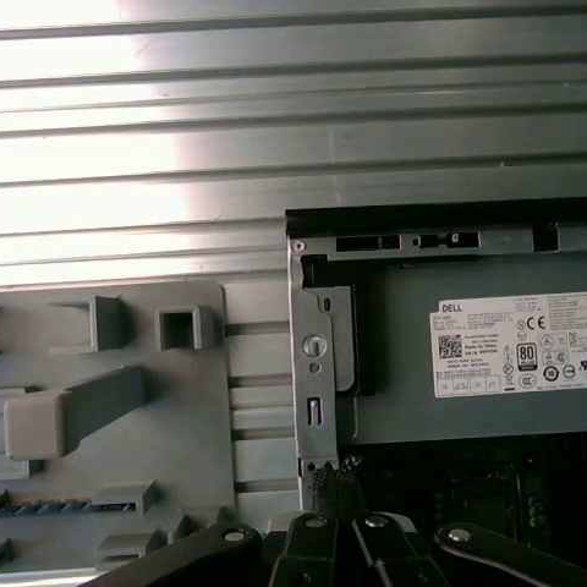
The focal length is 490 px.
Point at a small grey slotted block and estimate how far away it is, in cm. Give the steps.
Pixel: (182, 327)
Edges: (155, 328), (214, 326)
Apparent size = √((214 − 155)² + (328 − 326)²) = 59 px
Actual size ≈ 4.2 cm
Distance = focal length × actual size / apparent size = 490 × 4.2 / 59 = 34.9 cm
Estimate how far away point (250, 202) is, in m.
0.371
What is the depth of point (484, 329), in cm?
21.3
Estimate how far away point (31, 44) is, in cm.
37.4
